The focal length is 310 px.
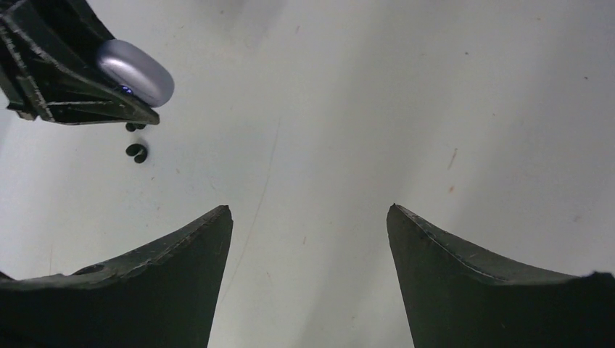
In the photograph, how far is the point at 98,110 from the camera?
265 mm

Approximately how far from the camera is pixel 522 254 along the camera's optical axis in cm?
33.5

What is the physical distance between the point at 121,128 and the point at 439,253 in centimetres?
44.8

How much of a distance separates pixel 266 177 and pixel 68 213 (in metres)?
0.291

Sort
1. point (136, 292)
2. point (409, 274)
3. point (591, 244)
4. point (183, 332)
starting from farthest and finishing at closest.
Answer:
point (591, 244) > point (409, 274) > point (183, 332) > point (136, 292)

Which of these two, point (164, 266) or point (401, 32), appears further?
point (401, 32)

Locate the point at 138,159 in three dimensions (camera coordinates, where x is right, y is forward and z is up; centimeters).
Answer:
(-22.4, 40.4, 2.1)

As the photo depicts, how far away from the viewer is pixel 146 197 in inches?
16.16

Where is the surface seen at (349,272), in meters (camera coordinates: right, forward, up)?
(0.047, 0.365, -0.113)

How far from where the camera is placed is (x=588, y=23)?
33.0cm

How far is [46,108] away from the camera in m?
0.246

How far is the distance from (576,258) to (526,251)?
0.048m

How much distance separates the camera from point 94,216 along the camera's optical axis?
42.3cm

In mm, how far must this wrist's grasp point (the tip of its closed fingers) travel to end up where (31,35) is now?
218

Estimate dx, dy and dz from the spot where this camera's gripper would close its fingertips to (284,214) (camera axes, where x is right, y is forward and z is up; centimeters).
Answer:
(-3.0, 23.0, -3.0)

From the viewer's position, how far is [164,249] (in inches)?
3.51

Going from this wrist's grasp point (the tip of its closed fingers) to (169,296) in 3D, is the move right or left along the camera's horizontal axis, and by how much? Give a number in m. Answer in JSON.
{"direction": "left", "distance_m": 0.037}

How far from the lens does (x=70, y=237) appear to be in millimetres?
428

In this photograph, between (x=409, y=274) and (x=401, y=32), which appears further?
(x=401, y=32)

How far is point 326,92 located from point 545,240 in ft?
0.954

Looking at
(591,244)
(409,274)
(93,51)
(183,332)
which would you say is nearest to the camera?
(183,332)

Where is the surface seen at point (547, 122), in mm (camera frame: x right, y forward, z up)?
(257, 334, 57)

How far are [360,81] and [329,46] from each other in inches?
2.25

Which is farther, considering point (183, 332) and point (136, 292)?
point (183, 332)

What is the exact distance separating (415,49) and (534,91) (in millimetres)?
135

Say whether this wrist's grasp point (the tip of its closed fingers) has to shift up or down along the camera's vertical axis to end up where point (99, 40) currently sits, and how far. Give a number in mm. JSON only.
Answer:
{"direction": "up", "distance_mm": 125}

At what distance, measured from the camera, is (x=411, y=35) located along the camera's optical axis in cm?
35.9
